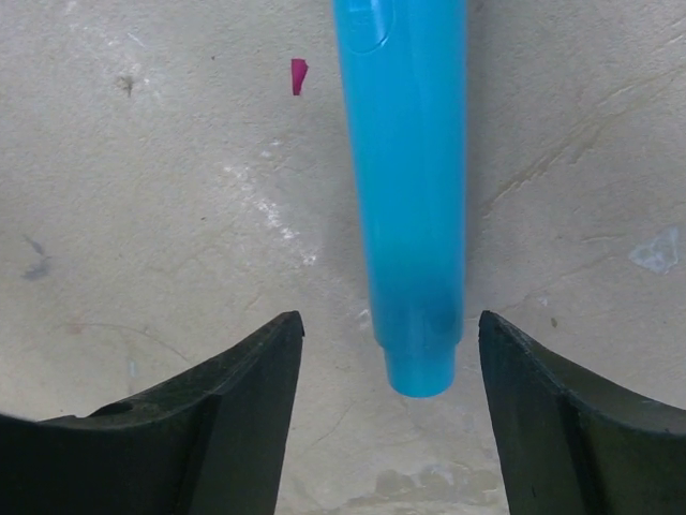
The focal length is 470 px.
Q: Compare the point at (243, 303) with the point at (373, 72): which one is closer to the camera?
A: The point at (373, 72).
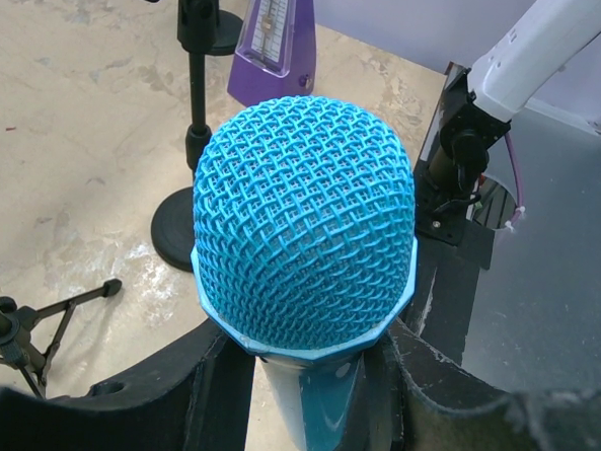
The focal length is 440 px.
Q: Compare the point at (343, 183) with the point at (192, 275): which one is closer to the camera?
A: The point at (343, 183).
